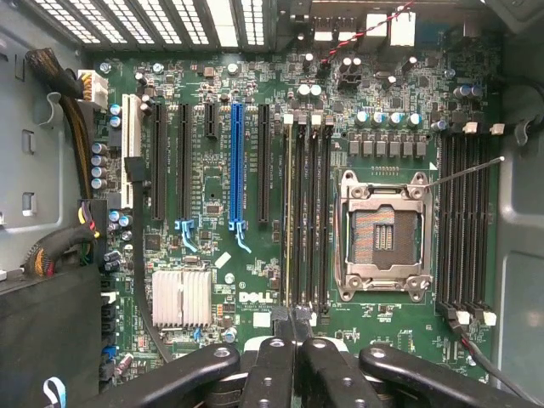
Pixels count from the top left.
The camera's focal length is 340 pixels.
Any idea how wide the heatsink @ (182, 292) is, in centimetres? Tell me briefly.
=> The heatsink @ (182, 292) is approximately 4.4 cm in width.
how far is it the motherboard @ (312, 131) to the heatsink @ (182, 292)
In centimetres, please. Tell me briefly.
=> Taking depth into account, the motherboard @ (312, 131) and the heatsink @ (182, 292) are 15.9 cm apart.
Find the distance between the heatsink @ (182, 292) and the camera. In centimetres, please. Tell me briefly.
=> From the viewpoint of this photo, the heatsink @ (182, 292) is 25.8 cm away.
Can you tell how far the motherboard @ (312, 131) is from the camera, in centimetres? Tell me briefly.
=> Seen from the camera, the motherboard @ (312, 131) lies at a depth of 25.2 cm.
